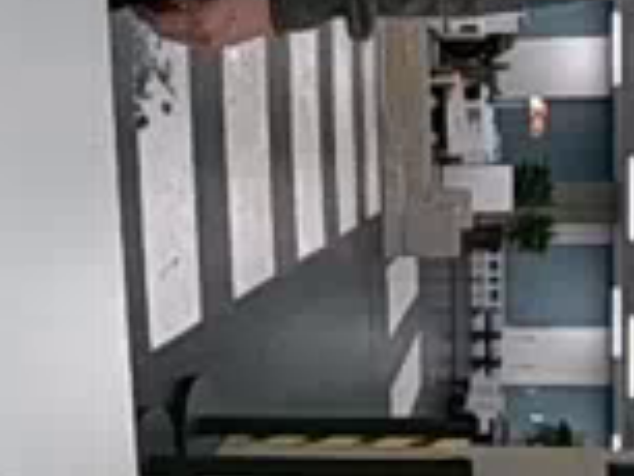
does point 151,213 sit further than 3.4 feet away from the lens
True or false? True
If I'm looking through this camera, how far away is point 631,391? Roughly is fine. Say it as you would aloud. Thirty-six feet
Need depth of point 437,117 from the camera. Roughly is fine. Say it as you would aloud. Thirty-one feet
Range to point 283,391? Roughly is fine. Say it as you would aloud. Thirteen feet
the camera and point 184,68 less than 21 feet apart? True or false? True
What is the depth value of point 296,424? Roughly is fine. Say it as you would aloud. Nine feet
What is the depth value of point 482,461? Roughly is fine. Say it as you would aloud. Nine feet
